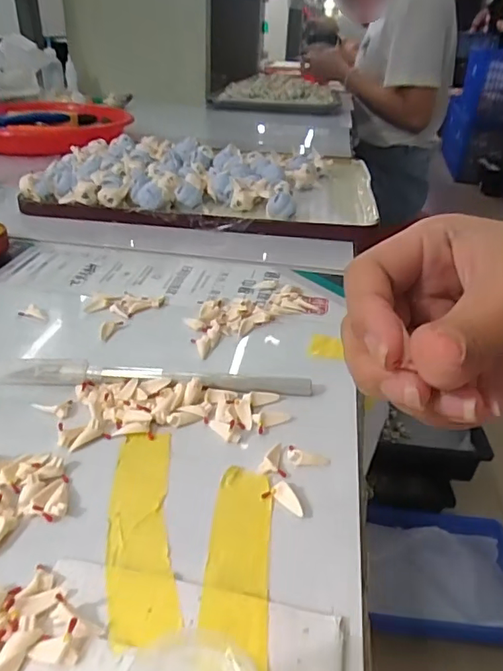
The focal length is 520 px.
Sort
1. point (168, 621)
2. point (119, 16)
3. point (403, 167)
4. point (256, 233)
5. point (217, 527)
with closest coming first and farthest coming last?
point (168, 621) < point (217, 527) < point (256, 233) < point (119, 16) < point (403, 167)

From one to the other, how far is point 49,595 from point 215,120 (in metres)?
0.99

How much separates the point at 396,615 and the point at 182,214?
2.620 ft

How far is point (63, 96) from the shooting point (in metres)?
0.82

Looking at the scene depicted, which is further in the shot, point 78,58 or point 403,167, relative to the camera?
point 403,167

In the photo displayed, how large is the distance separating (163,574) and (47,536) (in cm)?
4.3

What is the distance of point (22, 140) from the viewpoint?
1.905 ft

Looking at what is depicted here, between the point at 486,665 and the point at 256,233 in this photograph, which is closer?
the point at 256,233

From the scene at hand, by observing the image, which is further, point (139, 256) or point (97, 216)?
point (97, 216)

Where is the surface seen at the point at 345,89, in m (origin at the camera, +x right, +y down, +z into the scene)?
(0.238, -0.622, 1.304)

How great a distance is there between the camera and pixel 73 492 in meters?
0.19

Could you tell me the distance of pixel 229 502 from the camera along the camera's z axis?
18.8 centimetres

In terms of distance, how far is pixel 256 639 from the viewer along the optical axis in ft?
0.47

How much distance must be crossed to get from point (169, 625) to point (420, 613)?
0.89 m

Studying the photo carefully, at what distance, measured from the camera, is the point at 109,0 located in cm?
99.5

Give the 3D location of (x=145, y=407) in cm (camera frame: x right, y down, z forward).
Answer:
(-4.6, 3.1, 22.2)

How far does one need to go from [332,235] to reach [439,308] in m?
0.22

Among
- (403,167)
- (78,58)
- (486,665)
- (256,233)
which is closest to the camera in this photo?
(256,233)

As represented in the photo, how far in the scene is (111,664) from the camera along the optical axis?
0.14m

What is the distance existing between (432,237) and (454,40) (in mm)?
1352

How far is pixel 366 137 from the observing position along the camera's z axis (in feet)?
4.19

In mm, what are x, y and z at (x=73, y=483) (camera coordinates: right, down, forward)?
(-67, 55, 193)

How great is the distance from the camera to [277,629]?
14.7 centimetres
